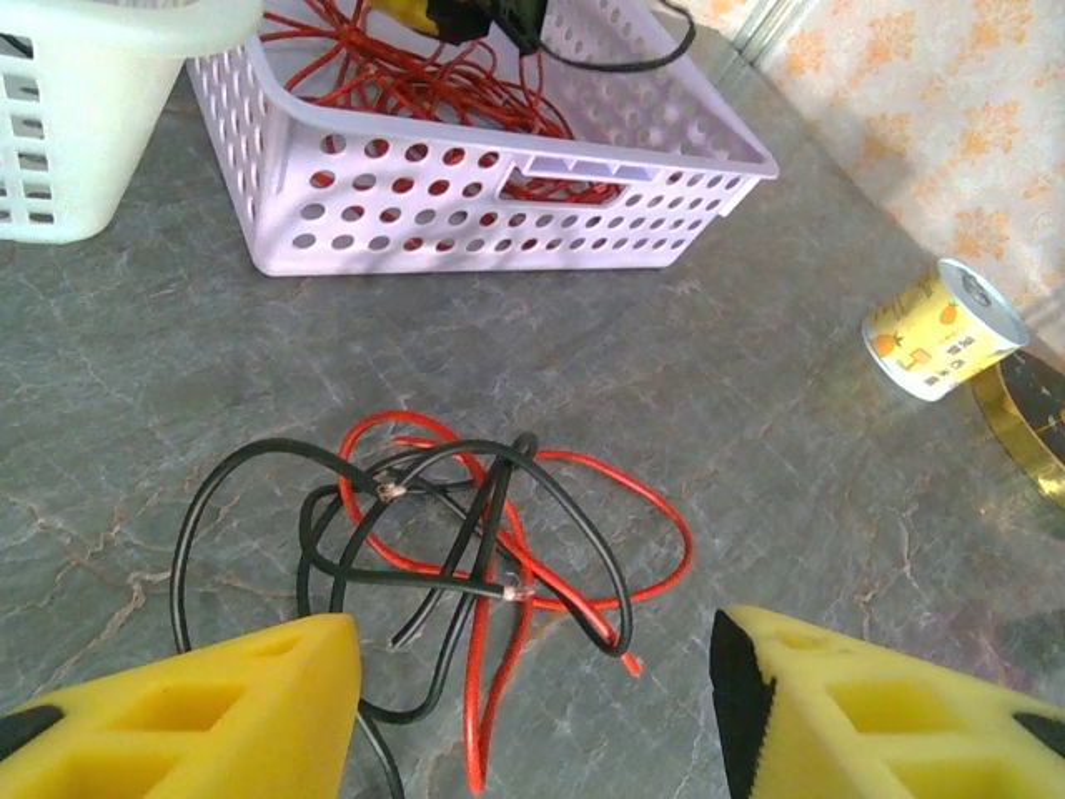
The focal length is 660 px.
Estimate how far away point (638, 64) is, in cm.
38.6
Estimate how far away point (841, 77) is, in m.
0.70
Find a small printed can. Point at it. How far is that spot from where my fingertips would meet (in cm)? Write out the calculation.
Where the fingertips would meet: at (532, 643), depth ≈ 9.4 cm
Small printed can: at (944, 328), depth ≈ 40.5 cm
Forward = object depth - fingertip depth = 40.5 - 9.4 = 31.1 cm
Right of the fingertips ≈ 26.1 cm
Down from the fingertips ≈ -8.0 cm
Straight-line distance = √(forward² + right² + down²) = √(31.1² + 26.1² + (-8.0)²) = 41.4 cm
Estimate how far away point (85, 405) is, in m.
0.20
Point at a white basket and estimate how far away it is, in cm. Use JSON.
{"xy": [408, 208], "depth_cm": 24.6}
